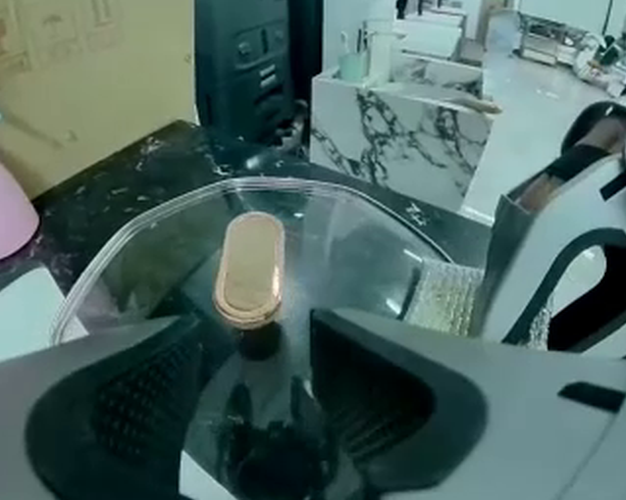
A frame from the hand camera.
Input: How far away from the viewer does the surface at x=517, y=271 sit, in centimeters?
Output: 13.0 centimeters.
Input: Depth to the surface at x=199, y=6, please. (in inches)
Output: 25.2 inches.
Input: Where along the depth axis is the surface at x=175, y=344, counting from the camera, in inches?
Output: 3.1 inches.
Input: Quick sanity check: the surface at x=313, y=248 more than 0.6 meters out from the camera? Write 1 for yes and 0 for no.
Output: 0
